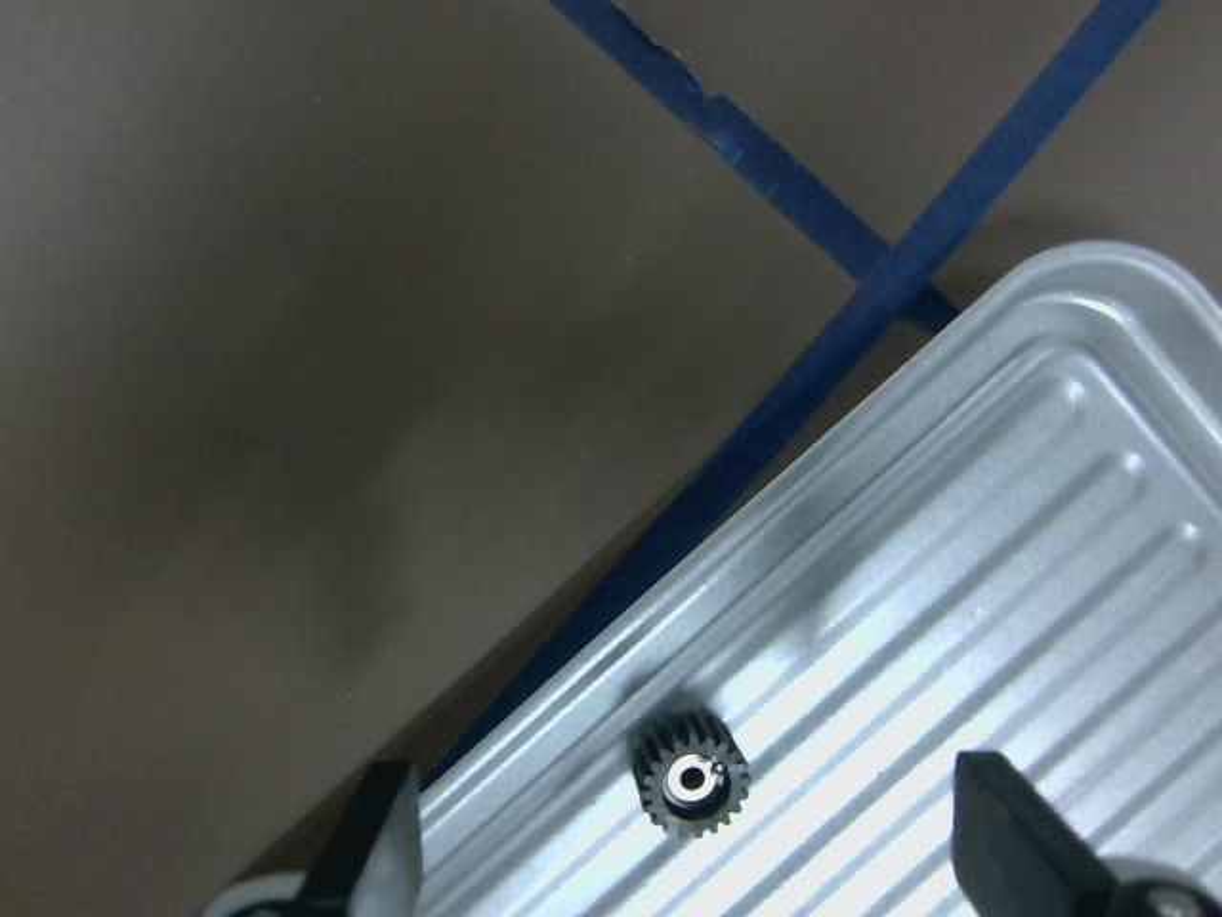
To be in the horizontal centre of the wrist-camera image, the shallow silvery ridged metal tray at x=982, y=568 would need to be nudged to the left.
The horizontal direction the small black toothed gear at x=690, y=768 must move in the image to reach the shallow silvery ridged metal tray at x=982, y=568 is right.
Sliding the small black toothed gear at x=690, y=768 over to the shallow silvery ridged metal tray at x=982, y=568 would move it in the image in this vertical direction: up.
